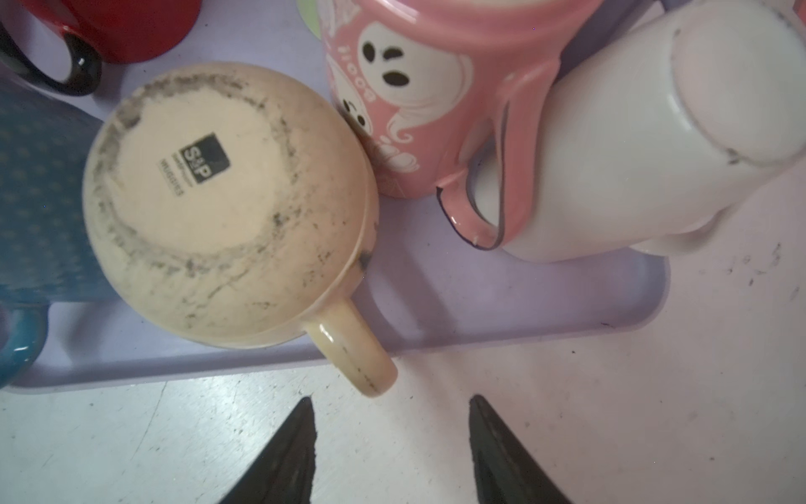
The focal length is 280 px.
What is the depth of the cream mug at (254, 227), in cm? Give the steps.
True span: about 8.7 cm
Opposite edges: (217, 346), (301, 83)
Span in pixels = sqrt((301 - 217)^2 + (346 - 83)^2) = 276 px
Depth = focal length * true span / span in pixels = 280 * 8.7 / 276 = 8.8 cm
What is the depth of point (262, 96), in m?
0.087
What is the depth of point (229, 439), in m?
0.152
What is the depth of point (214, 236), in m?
0.082
